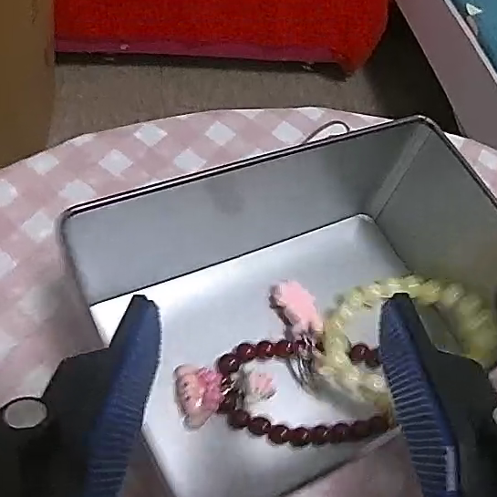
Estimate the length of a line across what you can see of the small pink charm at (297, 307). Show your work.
Actual size ≈ 2.5 cm
Opposite edges: (282, 282), (314, 335)
Size in pixels = √((314 − 282)² + (335 − 282)²) = 62 px
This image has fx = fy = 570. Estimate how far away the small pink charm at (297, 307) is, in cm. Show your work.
Distance = focal length × actual size ÷ size in pixels = 570 × 2.5 ÷ 62 = 23.0 cm
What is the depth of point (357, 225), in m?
0.256
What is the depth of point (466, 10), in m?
1.057
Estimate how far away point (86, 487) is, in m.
0.066
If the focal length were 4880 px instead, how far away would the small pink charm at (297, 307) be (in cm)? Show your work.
Distance = focal length × actual size ÷ size in pixels = 4880 × 2.5 ÷ 62 = 196.8 cm
